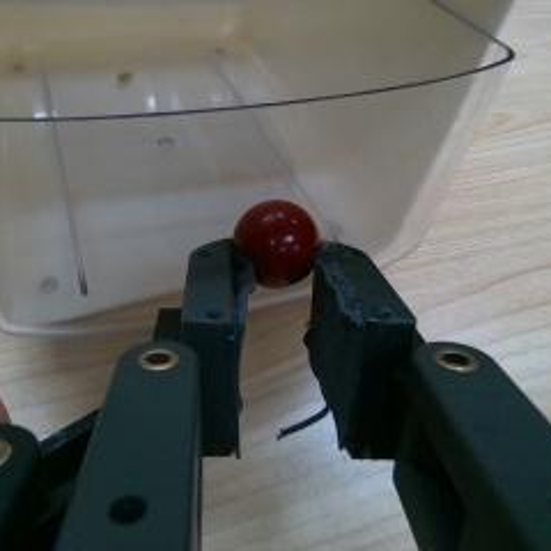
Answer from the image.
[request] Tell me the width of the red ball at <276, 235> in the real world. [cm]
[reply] Roughly 1.7 centimeters
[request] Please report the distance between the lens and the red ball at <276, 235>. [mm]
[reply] Roughly 105 millimeters
